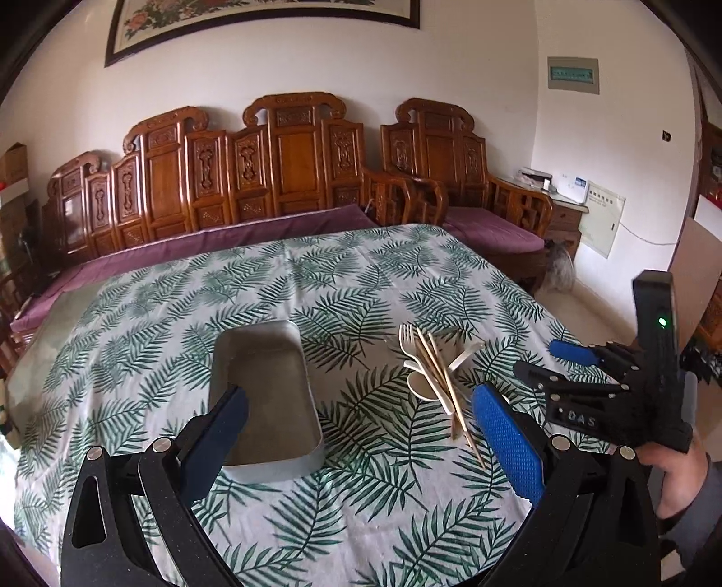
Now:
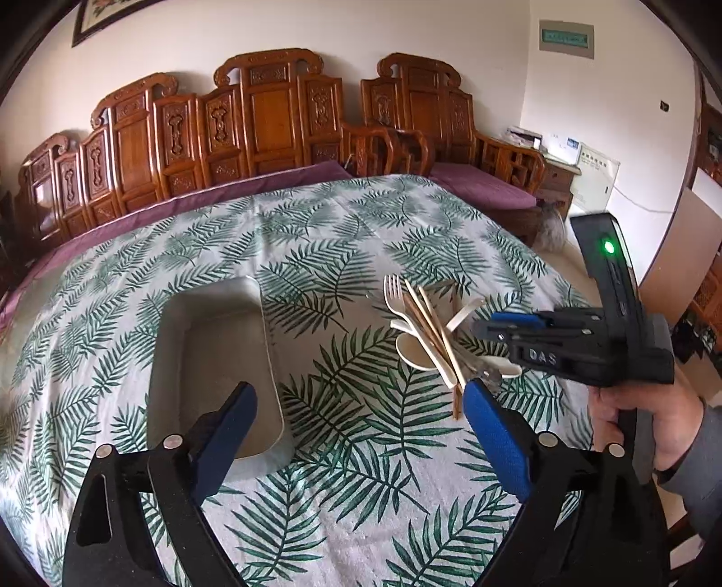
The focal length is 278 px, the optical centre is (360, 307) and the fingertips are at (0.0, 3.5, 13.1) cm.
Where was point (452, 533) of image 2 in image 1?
[446, 527]
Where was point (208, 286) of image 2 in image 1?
[252, 325]
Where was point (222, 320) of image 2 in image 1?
[264, 354]
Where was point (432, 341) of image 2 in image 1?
[437, 378]
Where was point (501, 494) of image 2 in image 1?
[487, 499]
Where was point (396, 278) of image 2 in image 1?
[409, 325]
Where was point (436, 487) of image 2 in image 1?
[434, 491]
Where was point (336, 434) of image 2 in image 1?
[358, 448]
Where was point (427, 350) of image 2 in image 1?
[432, 385]
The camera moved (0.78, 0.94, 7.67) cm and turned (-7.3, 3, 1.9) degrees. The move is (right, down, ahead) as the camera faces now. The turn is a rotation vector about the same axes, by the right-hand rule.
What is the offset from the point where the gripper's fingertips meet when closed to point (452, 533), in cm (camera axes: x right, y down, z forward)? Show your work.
Match in image 1: (446, 527)
Lens distortion: noticeable, but triangulation still works here
Without the rotation = (446, 527) rotated by (7.3, -3, -1.9) degrees = (430, 469)
Parallax in y = 469 - 533 = -64 px
Pixels from centre = 469 - 307 = 162 px
Depth = (focal length · move down - pixels from centre · move ahead) / parallax = (278 · 0.94 - 162 · 7.67) / (-64) = (261.32 - 1242.54) / (-64) = -981.22 / (-64) = 15.3 cm
Right of the camera ≈ 7.1 cm
Down from the camera ≈ 17.5 cm
From the fingertips = (right, down, depth) - fingertips = (7.1, 17.5, 15.3) - (0.0, 3.5, 13.1) = (7.1, 14.0, 2.2) cm
Between the fingers? no
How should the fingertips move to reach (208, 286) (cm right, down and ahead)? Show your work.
Match in image 1: (252, 325)
Lens distortion: too large to triangulate
Depth by eye ≈ 29.4 cm
Right of the camera ≈ -18.0 cm
Down from the camera ≈ -2.5 cm
From the fingertips = (right, down, depth) - fingertips = (-18.0, -2.5, 29.4) - (0.0, 3.5, 13.1) = (-18.0, -6.0, 16.3) cm
Between the fingers? no
